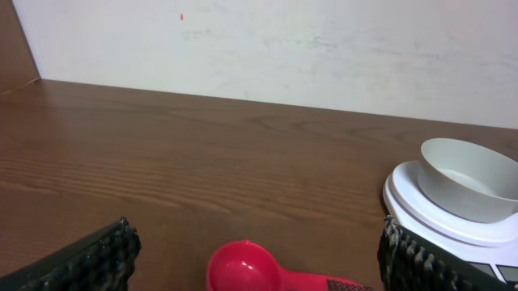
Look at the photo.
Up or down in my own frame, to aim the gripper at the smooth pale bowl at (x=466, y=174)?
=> Down.
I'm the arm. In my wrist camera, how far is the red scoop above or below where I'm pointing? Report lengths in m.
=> Down 0.138 m.
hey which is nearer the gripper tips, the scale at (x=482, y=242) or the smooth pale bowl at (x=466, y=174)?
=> The scale.
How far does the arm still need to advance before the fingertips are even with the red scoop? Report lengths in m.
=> 0.096 m.
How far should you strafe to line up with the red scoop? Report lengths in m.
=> Left 0.014 m.
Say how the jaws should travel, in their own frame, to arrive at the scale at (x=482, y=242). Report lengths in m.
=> Right 0.234 m, down 0.141 m, forward 0.132 m.
